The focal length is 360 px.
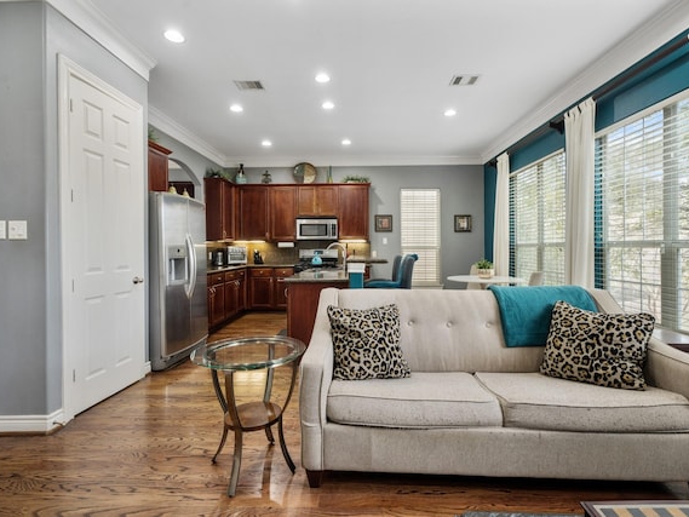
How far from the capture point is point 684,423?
153 cm

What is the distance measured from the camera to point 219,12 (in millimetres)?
2540

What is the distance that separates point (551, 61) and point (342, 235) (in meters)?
4.08

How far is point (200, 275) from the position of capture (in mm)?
3986

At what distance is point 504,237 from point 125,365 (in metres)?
5.10

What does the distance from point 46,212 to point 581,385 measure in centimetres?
323

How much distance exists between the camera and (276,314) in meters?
6.40

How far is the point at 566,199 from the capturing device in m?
3.69

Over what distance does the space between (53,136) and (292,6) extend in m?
1.77

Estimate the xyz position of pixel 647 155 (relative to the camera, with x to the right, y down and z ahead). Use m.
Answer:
(2.39, -0.81, 2.79)

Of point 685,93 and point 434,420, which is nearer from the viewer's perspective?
point 434,420

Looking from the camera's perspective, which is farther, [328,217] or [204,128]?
[328,217]

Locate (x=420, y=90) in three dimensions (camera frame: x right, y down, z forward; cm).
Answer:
(81, -177, 377)

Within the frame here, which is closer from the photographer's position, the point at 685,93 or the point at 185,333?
the point at 685,93

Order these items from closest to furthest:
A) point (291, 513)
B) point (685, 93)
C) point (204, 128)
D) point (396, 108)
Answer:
point (291, 513), point (685, 93), point (396, 108), point (204, 128)

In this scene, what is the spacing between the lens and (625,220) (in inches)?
119

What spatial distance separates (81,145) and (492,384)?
9.96 feet

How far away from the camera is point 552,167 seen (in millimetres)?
4283

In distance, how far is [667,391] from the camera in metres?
1.66

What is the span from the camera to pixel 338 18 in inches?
102

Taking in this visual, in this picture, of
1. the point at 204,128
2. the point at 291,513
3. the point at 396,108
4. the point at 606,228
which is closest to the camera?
the point at 291,513

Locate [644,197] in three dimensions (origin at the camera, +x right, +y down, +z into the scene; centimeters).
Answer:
(239, -48, 281)

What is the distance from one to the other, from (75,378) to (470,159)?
20.8 ft
